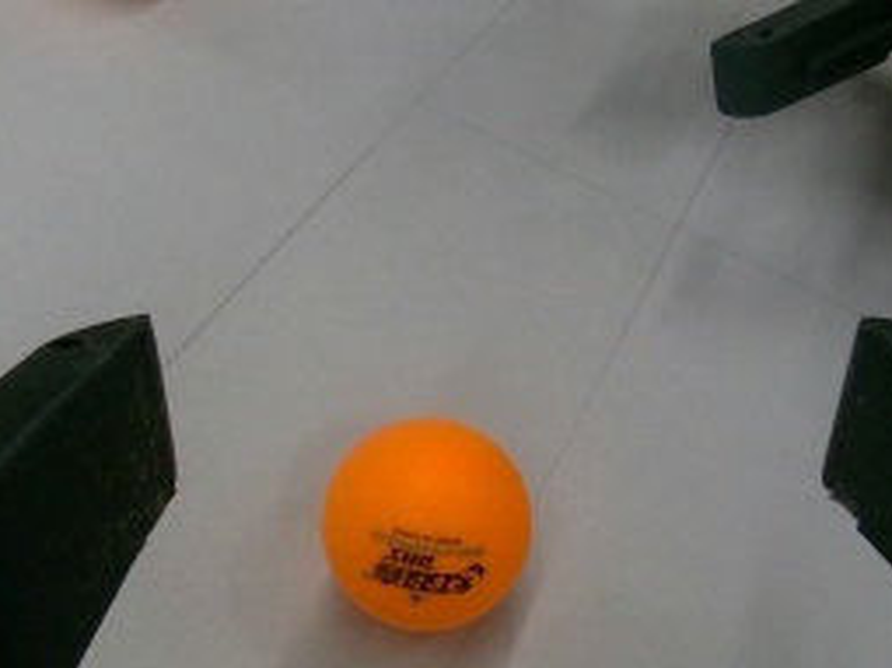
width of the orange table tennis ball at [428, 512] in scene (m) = 0.038
